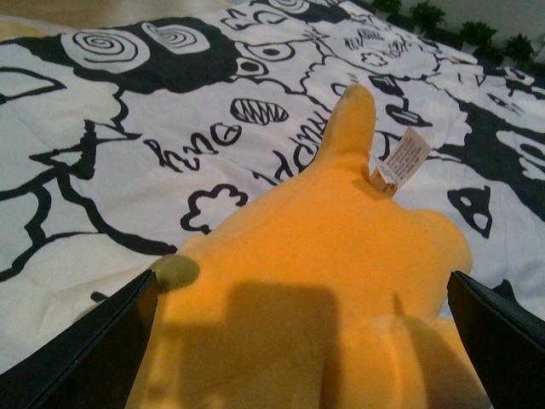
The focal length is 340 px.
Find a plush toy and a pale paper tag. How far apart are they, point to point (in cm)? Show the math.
Plush toy: at (307, 304), depth ≈ 13.4 cm
Pale paper tag: at (390, 175), depth ≈ 19.6 cm
Gap across the image ≈ 7.9 cm
Depth gap = 19.6 - 13.4 = 6.2 cm
Total distance = √(gap across the image² + depth gap²) = √(7.9² + 6.2²) = 10.0 cm
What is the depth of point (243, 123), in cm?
43.3
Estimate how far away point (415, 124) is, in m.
0.55
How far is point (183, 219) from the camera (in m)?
0.29
